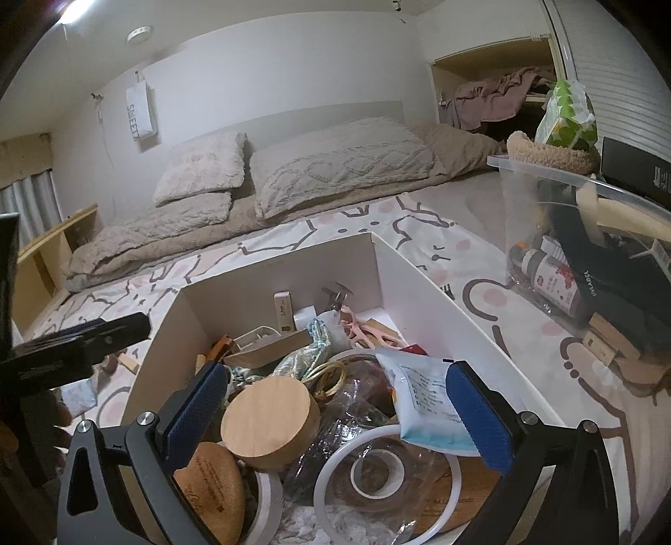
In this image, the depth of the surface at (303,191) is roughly 78.5 centimeters.
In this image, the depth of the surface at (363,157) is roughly 81.4 centimeters.
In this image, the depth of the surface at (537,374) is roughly 21.0 centimeters.
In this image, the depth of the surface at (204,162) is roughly 81.4 centimeters.
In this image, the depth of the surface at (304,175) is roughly 78.7 centimeters.
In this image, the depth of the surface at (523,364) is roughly 22.7 centimeters.
